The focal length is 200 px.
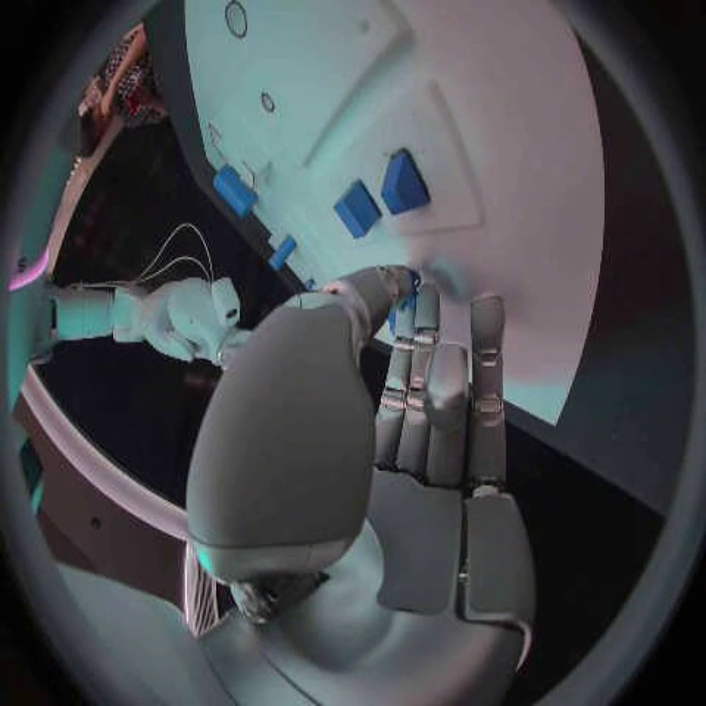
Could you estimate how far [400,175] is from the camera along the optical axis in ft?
0.22

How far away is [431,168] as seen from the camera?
0.07m

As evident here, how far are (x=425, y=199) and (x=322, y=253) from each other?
0.518ft

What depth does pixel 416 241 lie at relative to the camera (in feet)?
0.36

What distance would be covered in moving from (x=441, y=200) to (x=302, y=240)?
19.3 cm

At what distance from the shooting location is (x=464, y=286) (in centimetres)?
11.0

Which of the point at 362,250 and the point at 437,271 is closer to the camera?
the point at 437,271

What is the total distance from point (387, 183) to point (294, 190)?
0.395 feet

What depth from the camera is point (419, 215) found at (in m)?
0.09

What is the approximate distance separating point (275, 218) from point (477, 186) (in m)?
0.24

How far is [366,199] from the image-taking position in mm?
98

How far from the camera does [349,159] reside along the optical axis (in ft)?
0.29

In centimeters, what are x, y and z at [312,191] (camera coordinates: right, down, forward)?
(-3.4, -10.2, 13.7)

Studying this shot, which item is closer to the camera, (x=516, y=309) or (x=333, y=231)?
(x=516, y=309)

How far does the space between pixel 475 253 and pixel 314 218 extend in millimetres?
141

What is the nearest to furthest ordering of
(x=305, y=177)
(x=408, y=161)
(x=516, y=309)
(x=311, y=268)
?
(x=408, y=161), (x=516, y=309), (x=305, y=177), (x=311, y=268)

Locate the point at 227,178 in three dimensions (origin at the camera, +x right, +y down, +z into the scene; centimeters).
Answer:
(-16.5, -17.9, 18.9)

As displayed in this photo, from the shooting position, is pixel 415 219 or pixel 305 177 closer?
pixel 415 219

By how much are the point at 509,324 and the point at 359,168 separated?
0.377 ft

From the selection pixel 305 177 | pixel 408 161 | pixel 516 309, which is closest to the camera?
pixel 408 161

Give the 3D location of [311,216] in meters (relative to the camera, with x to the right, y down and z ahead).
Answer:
(-0.042, -0.102, 0.169)

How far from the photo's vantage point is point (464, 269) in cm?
10.1

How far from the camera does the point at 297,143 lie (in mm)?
100
